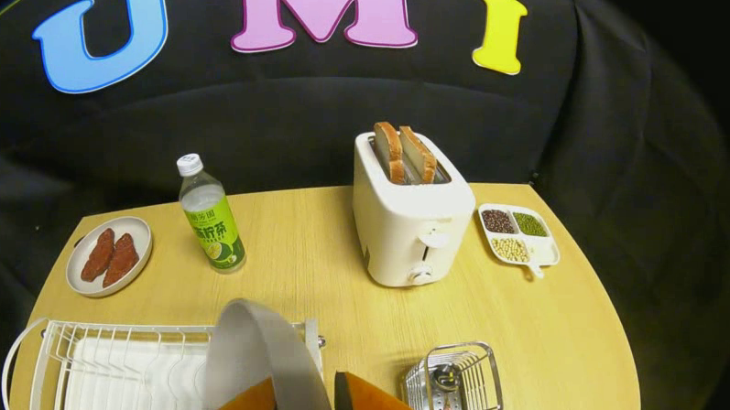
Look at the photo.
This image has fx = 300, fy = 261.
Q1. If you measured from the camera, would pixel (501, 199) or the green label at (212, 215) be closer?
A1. The green label at (212, 215).

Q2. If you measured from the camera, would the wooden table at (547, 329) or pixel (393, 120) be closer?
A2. The wooden table at (547, 329).

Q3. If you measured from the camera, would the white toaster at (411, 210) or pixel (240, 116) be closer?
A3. The white toaster at (411, 210).

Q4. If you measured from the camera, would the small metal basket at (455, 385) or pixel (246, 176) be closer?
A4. The small metal basket at (455, 385).

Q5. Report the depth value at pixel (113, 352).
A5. Roughly 24.7 cm.

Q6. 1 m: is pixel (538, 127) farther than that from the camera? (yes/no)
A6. No.

